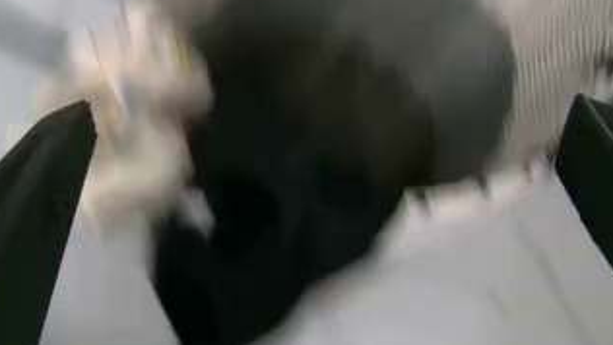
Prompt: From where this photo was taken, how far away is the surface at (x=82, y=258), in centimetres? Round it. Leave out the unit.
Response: 75

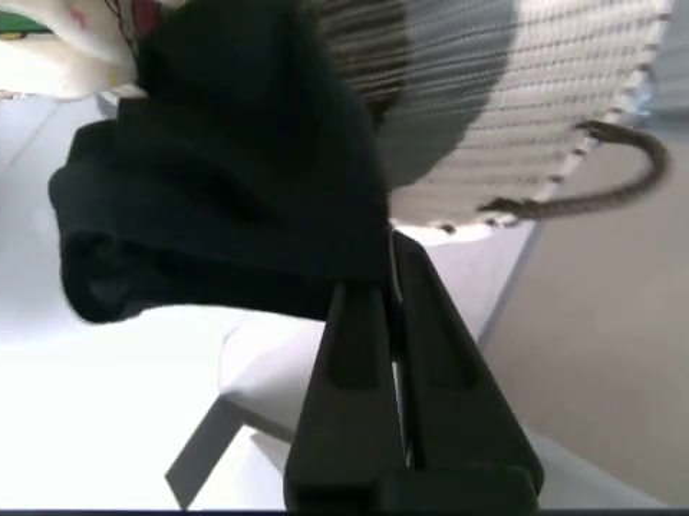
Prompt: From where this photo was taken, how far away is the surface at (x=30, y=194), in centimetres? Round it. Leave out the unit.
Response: 53

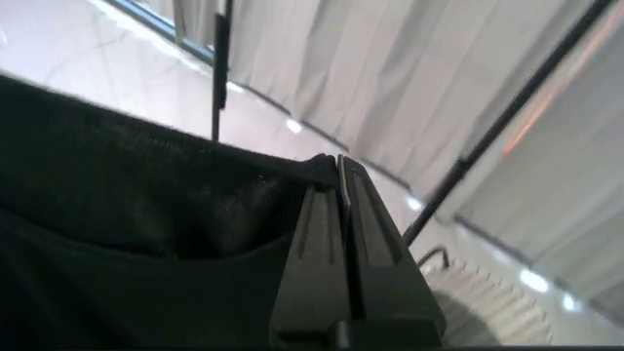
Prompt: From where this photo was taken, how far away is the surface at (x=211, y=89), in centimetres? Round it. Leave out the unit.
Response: 185

